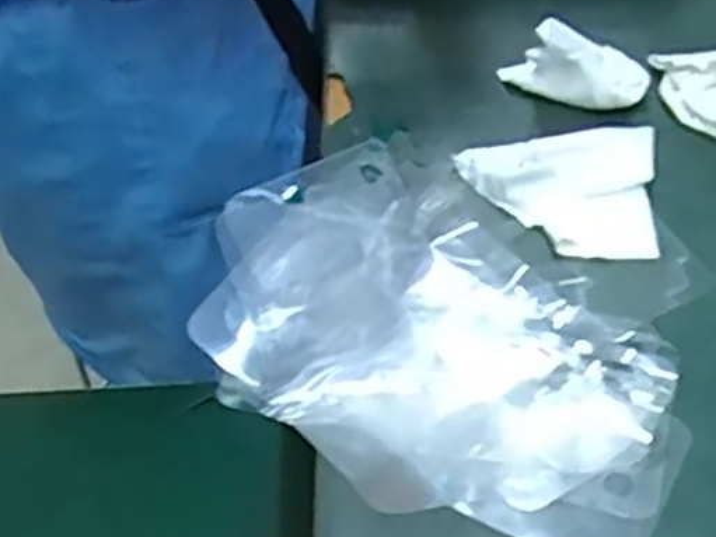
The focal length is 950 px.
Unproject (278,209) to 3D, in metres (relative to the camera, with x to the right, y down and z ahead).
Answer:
(-0.032, -0.024, 0.382)

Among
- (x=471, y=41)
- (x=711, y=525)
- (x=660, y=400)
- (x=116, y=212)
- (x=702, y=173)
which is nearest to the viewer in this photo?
(x=711, y=525)

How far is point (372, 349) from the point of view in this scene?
371mm

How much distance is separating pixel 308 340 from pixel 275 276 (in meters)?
0.03

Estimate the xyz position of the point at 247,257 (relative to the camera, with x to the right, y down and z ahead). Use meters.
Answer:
(-0.043, -0.004, 0.369)

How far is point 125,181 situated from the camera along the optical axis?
2.335 feet

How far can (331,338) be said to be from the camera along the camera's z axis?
36.8 centimetres

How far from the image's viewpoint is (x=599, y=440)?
1.137ft

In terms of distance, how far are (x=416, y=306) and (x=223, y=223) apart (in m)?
0.09

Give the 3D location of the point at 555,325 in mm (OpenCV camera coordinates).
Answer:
(80, 23, 387)

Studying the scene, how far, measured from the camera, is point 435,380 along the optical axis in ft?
1.20

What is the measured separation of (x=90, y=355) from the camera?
943 mm

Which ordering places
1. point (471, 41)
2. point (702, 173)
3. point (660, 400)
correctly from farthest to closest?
point (471, 41) → point (702, 173) → point (660, 400)

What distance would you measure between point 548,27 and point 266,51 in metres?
0.27

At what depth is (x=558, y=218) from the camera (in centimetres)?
42.6

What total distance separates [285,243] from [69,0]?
0.36m

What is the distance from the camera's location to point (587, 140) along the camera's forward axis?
0.47 meters

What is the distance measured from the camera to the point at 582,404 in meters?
0.36

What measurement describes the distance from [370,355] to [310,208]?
2.59 inches

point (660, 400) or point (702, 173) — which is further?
point (702, 173)

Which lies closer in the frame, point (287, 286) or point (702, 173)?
point (287, 286)

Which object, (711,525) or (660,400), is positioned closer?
(711,525)

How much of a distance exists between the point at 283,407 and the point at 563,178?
0.585 feet
